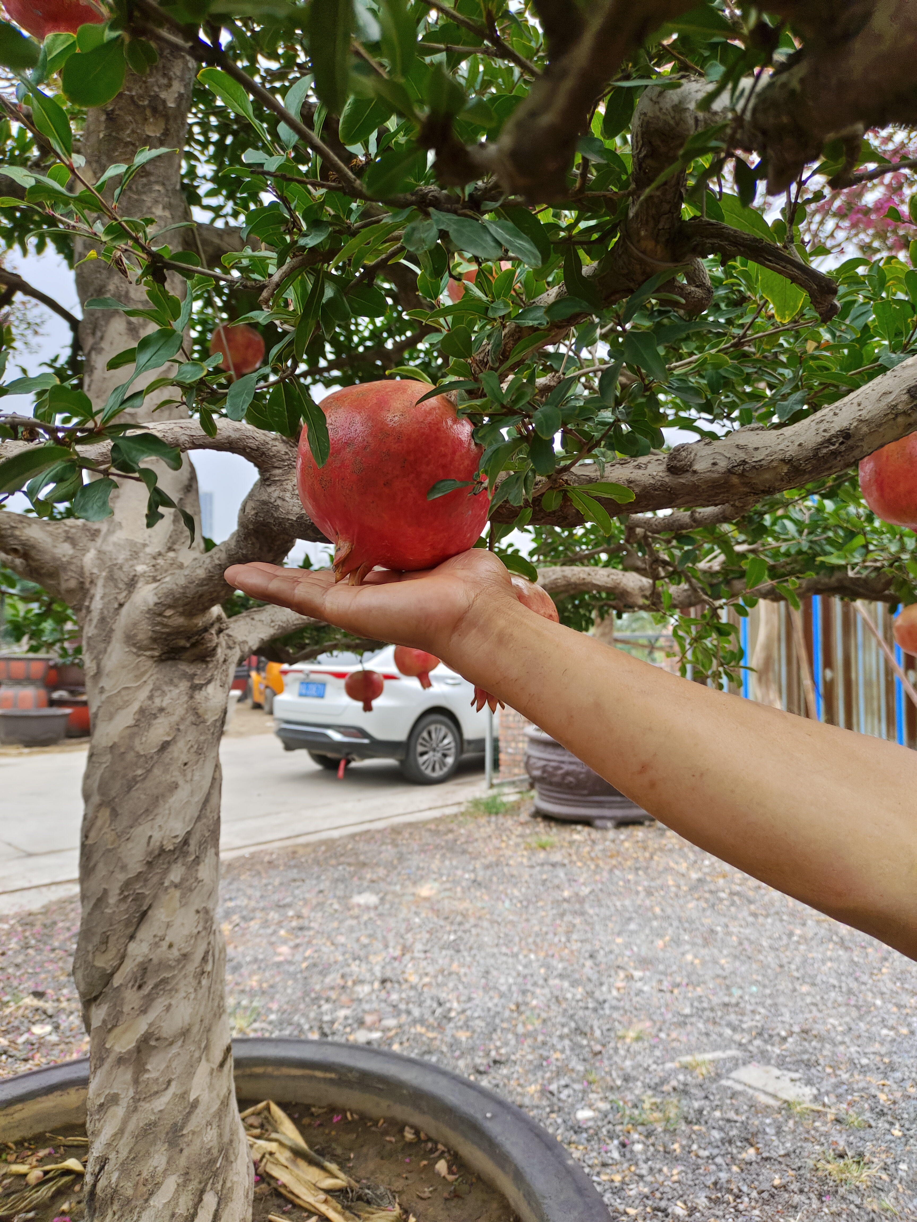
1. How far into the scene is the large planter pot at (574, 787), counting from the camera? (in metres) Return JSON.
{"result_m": 4.960}
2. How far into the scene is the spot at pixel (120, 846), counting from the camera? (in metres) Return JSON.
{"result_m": 1.804}
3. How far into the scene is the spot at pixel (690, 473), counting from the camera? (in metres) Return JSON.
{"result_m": 1.464}
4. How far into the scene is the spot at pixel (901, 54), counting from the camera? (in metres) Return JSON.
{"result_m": 0.956}
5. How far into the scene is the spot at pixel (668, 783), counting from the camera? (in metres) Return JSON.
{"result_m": 1.235}
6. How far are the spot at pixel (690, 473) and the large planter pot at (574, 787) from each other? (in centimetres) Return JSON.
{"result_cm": 367.0}
